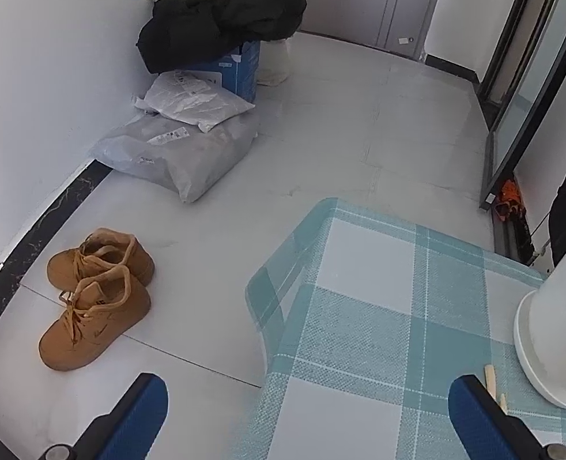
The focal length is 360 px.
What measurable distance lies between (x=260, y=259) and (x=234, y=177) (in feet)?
0.998

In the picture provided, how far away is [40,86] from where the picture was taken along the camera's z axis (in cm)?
63.4

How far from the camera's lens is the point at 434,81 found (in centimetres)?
185.0

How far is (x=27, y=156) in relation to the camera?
66.8cm

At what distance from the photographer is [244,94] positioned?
3.809 ft

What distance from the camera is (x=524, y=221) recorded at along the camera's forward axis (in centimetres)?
91.9

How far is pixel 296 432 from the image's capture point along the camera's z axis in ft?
0.588

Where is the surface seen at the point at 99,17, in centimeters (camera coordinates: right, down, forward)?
(-47.9, -57.3, 71.6)

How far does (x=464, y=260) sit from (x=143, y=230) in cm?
75.0

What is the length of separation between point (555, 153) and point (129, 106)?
1.294 m

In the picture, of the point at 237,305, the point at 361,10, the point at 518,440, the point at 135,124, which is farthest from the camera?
the point at 361,10

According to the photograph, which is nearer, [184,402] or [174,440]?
[174,440]

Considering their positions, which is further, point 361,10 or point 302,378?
point 361,10

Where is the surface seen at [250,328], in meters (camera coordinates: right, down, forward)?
(-0.066, 0.196, 0.689)

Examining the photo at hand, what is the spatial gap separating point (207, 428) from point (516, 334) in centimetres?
52.6

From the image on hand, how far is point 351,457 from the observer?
170 millimetres

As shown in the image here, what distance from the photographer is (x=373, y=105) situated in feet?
4.778

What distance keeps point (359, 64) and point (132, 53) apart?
1334mm

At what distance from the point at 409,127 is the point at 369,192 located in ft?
1.748

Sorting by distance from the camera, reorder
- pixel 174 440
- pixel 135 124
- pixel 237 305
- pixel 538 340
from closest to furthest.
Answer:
pixel 538 340 < pixel 174 440 < pixel 237 305 < pixel 135 124

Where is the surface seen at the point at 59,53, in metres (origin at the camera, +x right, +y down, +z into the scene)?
(-0.531, -0.442, 0.649)

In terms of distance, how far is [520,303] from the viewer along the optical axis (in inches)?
9.58

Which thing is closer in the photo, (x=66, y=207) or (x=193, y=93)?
(x=66, y=207)
